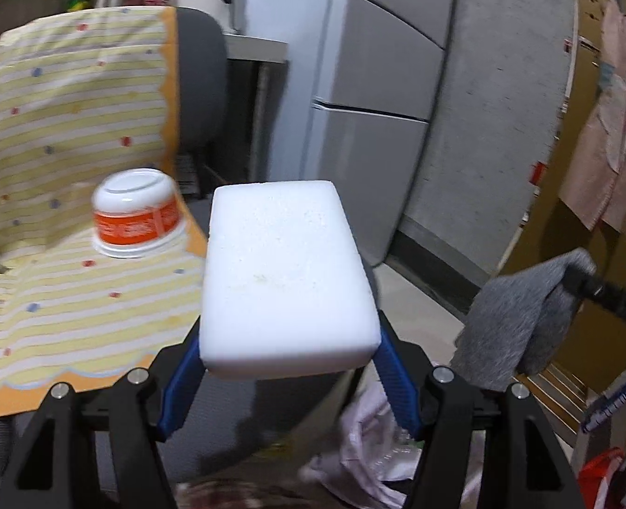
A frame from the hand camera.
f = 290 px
<question>The surface at <458, 108>: less than 1500 mm from camera? Return JSON.</question>
<answer>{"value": true}</answer>
<question>Verify: the surface at <459, 180> has smaller depth from the camera than the surface at <205, 382>. Return JSON.</question>
<answer>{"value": false}</answer>
<question>Quick one: the surface at <158, 379> nearer the lens than the surface at <196, 405>? Return JSON.</question>
<answer>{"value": true}</answer>
<question>Estimate depth: the surface at <353, 37>. Measure in mm. Return JSON.</question>
<answer>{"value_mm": 447}</answer>
<question>How far does the surface at <500, 192> lie from the point of view of this shot, in mm? Return JSON.</question>
<answer>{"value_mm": 802}</answer>
<question>What's the length of the vector from the surface at <196, 405> to the surface at <459, 180>, in mm? Return JSON.</question>
<answer>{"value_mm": 1020}</answer>
